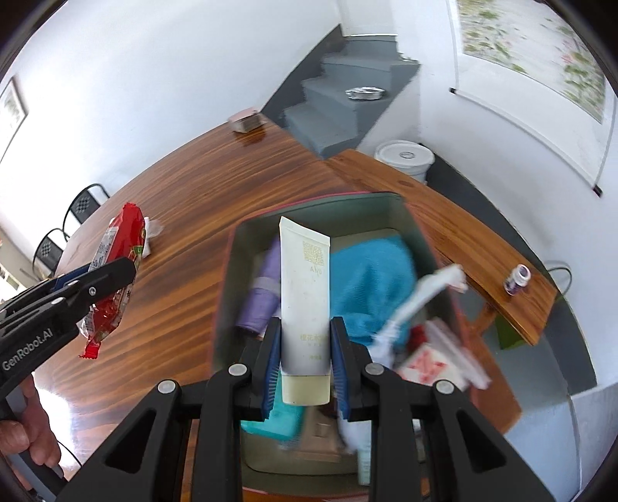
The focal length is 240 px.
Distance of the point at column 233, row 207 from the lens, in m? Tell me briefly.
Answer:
The depth of the point at column 233, row 207 is 0.359 metres.
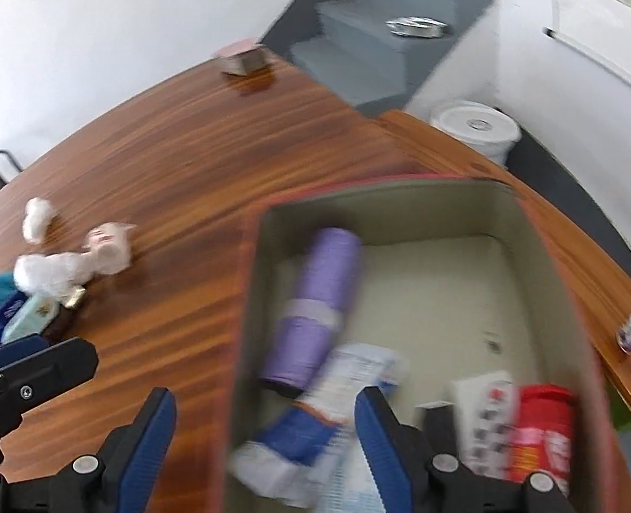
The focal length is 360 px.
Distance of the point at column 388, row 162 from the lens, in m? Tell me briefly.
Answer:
The depth of the point at column 388, row 162 is 0.326 metres.
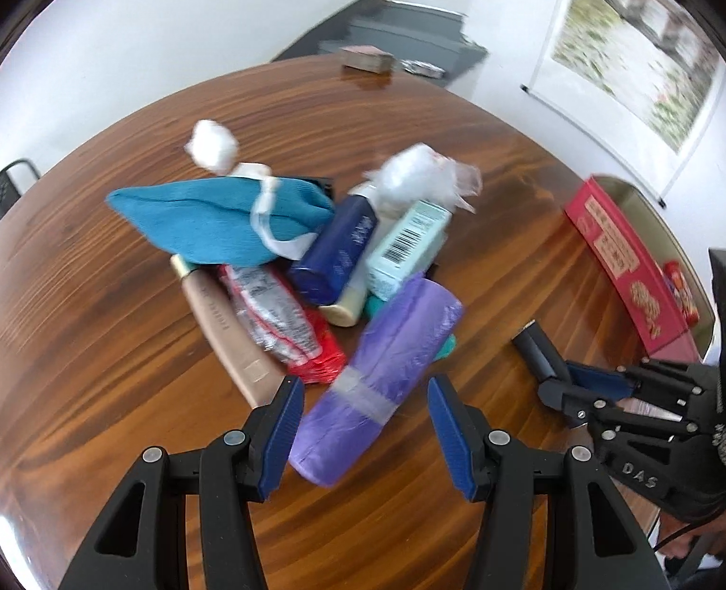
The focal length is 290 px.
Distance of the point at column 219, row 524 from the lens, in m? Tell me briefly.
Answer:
The depth of the point at column 219, row 524 is 0.042 metres.
